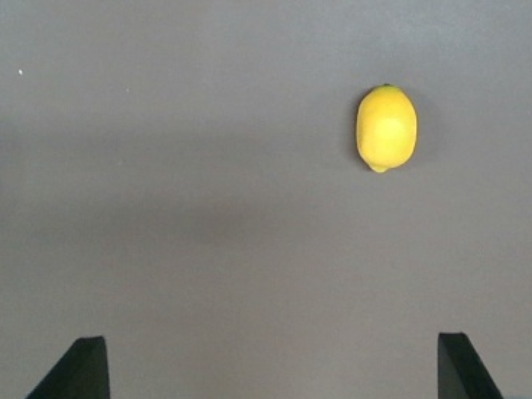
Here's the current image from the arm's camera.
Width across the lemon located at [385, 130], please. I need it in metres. 0.060 m
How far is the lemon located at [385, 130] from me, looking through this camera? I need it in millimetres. 556 mm
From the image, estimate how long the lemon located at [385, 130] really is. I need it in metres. 0.089 m
